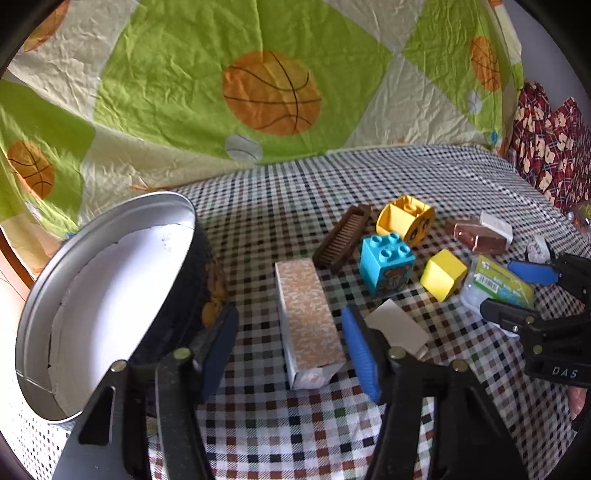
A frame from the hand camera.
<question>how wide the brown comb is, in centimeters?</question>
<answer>2.8 centimeters</answer>
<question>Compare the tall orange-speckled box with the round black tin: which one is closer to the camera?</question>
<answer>the tall orange-speckled box</answer>
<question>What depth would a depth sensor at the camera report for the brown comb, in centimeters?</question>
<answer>20.8 centimeters</answer>
